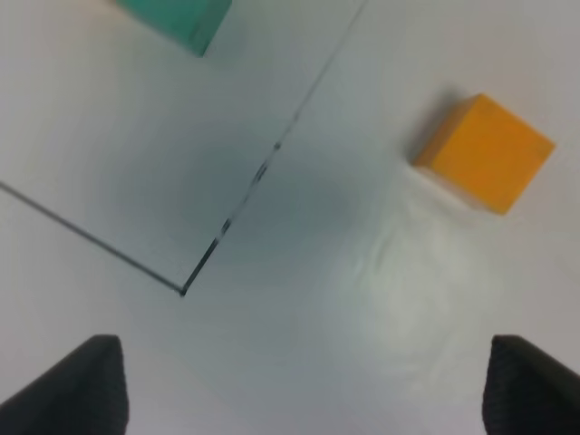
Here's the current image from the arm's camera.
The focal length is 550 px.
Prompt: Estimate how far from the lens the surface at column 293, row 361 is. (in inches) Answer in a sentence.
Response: That's 11.6 in.

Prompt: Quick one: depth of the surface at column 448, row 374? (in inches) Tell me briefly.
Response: Approximately 11.5 in.

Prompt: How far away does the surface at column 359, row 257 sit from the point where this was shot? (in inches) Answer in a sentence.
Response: Its depth is about 11.2 in.

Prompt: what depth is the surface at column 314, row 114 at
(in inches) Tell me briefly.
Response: About 10.9 in from the camera.

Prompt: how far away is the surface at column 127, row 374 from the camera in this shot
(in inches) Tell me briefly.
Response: About 11.7 in.

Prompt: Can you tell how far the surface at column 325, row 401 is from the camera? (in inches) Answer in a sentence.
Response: It's about 11.7 in away.

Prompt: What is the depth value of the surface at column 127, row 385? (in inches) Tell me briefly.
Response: About 11.7 in from the camera.

